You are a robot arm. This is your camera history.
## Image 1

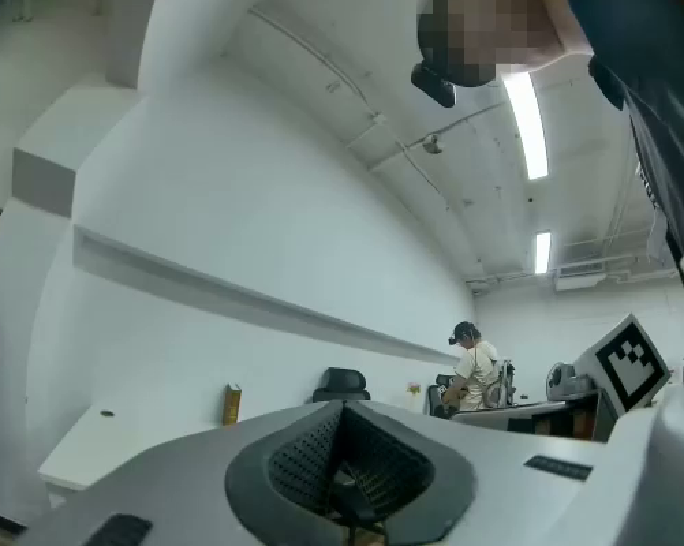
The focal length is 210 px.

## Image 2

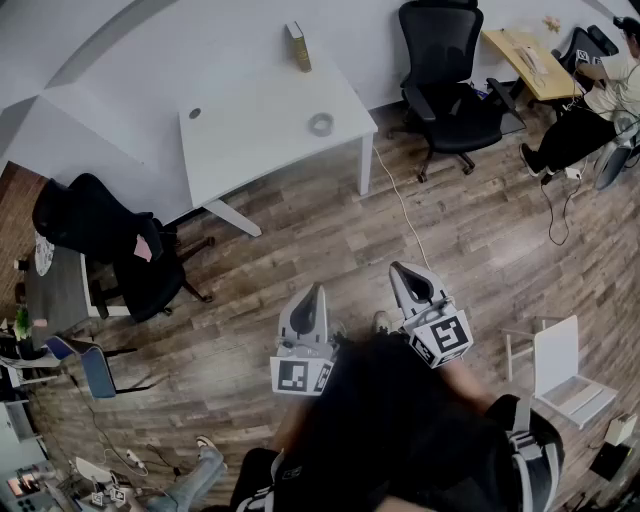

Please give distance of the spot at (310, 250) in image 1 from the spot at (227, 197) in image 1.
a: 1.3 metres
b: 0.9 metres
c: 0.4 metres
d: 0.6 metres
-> d
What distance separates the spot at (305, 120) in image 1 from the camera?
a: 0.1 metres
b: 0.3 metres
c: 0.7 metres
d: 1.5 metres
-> d
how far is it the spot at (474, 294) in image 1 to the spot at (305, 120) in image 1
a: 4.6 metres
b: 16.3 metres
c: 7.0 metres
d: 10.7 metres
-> a
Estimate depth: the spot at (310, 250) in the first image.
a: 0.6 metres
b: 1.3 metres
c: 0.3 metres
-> b
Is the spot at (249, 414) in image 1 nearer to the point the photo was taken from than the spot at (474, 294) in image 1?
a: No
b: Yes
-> b
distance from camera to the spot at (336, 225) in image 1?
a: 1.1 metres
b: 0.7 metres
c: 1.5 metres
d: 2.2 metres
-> c
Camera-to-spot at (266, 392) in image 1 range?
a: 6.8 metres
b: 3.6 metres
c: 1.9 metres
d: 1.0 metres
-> d
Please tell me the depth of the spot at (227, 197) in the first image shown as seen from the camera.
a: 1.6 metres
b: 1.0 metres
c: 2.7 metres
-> b
